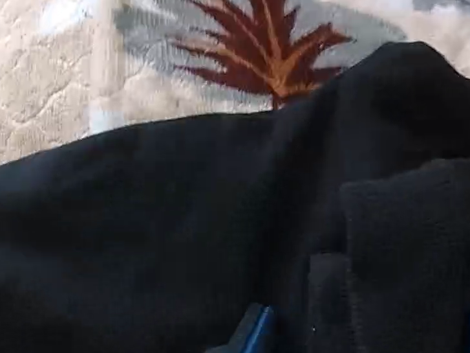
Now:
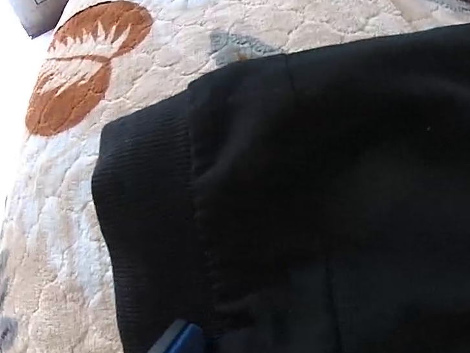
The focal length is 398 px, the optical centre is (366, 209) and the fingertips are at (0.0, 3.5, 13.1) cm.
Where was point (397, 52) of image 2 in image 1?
out of view
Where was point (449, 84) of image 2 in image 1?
[19, 259]
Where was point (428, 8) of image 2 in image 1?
[124, 74]
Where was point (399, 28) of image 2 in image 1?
[71, 109]
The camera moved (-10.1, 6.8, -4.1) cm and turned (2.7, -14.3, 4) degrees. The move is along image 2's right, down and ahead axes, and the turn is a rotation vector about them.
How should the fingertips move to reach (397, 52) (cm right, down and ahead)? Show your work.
Same point in image 1: out of view, so can't triangulate
Depth ≈ 13.7 cm
Right of the camera ≈ 1.1 cm
Down from the camera ≈ -5.7 cm
Offset = (right, down, depth) - fingertips = (1.1, -5.7, 13.7) - (0.0, 3.5, 13.1) = (1.1, -9.2, 0.6) cm
Between the fingers? no
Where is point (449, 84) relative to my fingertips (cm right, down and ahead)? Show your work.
Same point in image 1: (19, 259)
Lens distortion: too large to triangulate
Depth ≈ 13.7 cm
Right of the camera ≈ 3.0 cm
Down from the camera ≈ -4.5 cm
Offset = (right, down, depth) - fingertips = (3.0, -4.5, 13.7) - (0.0, 3.5, 13.1) = (3.0, -8.0, 0.6) cm
Between the fingers? no
